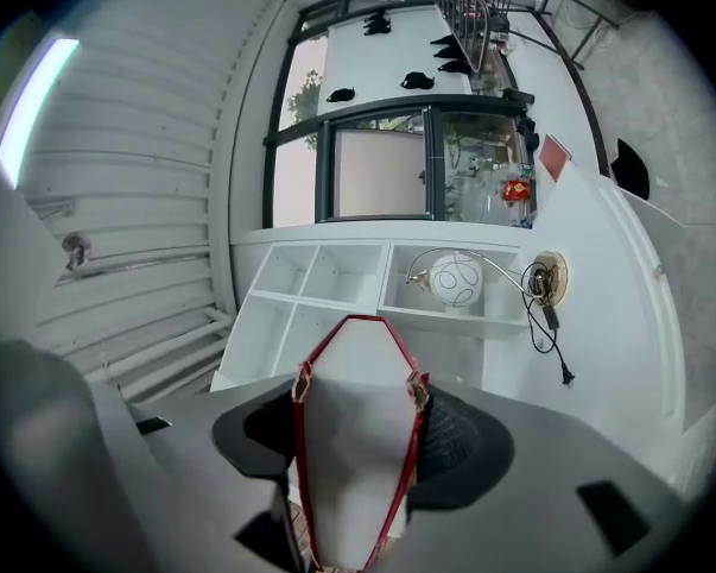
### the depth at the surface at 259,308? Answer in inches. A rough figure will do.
34 inches

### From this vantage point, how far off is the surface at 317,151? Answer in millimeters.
1299 millimeters

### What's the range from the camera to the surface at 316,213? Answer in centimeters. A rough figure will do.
139 centimeters

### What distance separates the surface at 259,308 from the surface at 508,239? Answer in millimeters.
1233 millimeters

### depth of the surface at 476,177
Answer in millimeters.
1158 millimeters

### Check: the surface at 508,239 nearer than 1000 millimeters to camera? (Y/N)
Y

